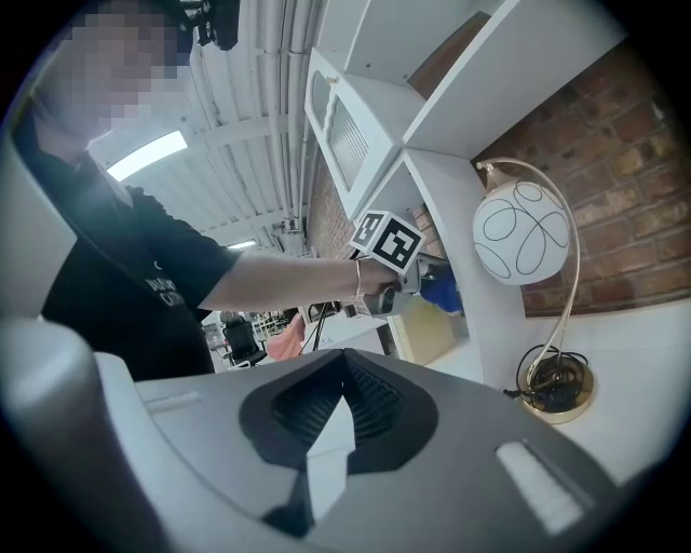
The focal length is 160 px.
Operator: how about the surface at (370, 126), is it farther than 60 centimetres from the camera
Reply YES or NO.
Robot: NO
Operator: Estimate the distance from the camera to the surface at (362, 346).
Robot: ~106.2 centimetres
Operator: Is the surface at (439, 349) nearer to the camera than the surface at (285, 188), or the other way round?
Robot: the surface at (439, 349)
